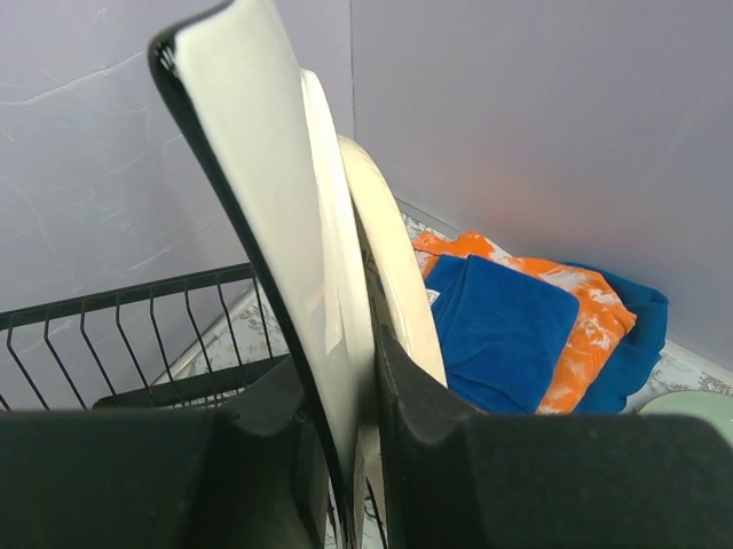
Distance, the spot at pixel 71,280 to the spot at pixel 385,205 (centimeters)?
37.4 centimeters
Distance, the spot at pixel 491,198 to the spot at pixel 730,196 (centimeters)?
25.1 centimeters
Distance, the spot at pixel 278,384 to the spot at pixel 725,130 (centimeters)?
47.2 centimeters
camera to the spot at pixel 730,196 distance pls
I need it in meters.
0.416 meters
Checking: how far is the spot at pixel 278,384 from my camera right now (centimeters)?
9.1 centimeters
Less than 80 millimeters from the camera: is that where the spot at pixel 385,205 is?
No
